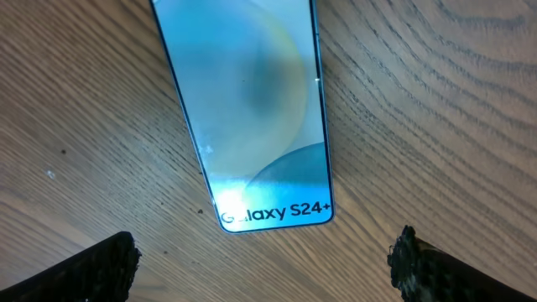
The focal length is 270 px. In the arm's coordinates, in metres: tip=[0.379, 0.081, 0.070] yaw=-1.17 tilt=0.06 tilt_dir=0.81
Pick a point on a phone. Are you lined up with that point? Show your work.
Phone: at (241, 43)
Going straight down, the gripper lands at: (270, 164)
Offset right in the image: about -0.015 m
Offset up in the image: about 0.065 m
Image right, in the arm's axes = (cos(yaw), sin(yaw)) = (cos(-1.17), sin(-1.17)) = (0.390, -0.921)
Image up, in the arm's axes = (-sin(yaw), cos(yaw)) = (0.921, 0.390)
Move = offset right * image right + offset up * image up = -0.015 * (0.390, -0.921) + 0.065 * (0.921, 0.390) = (0.054, 0.039) m
Target = tip + move = (0.379, 0.081) + (0.054, 0.039) = (0.433, 0.120) m
Distance to move = sqrt(0.054^2 + 0.039^2) = 0.067 m
Lined up (within 0.02 m)? 0.067 >= 0.02, so no
